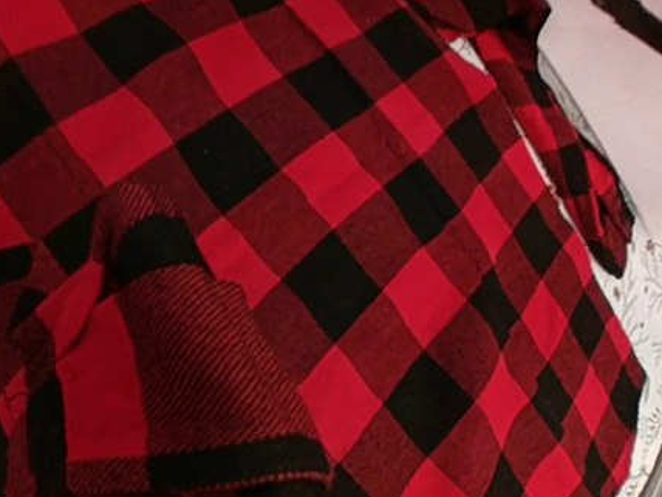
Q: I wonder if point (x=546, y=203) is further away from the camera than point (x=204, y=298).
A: yes
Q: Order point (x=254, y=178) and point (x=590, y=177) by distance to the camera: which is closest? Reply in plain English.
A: The nearer one is point (x=254, y=178).
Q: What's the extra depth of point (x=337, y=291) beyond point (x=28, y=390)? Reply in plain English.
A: Roughly 9.1 centimeters.
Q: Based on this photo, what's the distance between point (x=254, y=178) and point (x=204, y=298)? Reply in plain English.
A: About 16.4 centimeters.
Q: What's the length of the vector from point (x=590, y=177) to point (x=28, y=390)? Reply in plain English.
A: They're about 38.0 centimeters apart.
